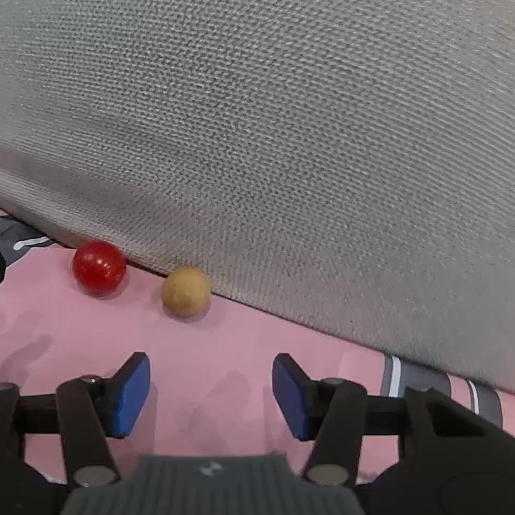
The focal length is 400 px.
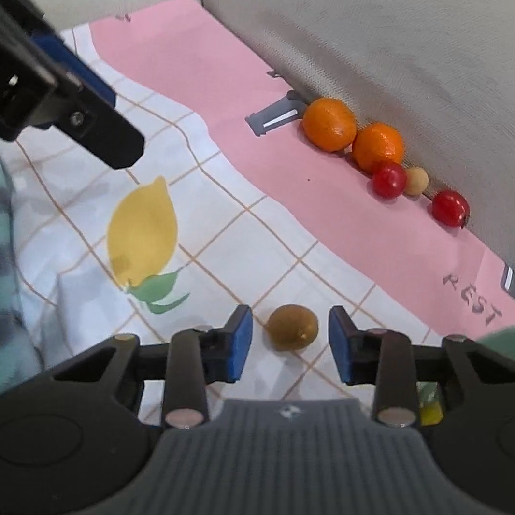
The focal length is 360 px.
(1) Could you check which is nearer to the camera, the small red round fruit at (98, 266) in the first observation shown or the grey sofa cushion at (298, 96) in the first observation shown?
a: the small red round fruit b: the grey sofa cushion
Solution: b: the grey sofa cushion
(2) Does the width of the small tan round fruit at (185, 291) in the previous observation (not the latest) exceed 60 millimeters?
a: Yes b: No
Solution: b: No
